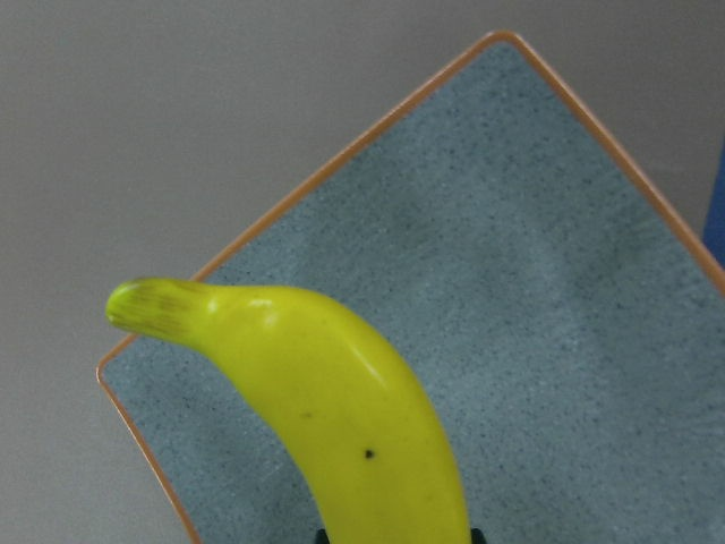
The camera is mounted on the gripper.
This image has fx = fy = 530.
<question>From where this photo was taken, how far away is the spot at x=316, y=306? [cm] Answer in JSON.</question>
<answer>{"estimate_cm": 14.1}</answer>
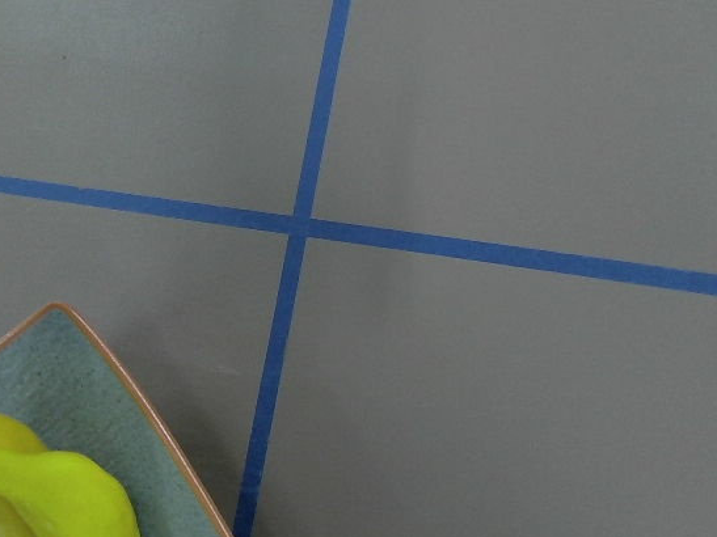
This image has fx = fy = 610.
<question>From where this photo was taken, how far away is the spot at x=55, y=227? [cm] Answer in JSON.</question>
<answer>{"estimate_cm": 35.3}</answer>
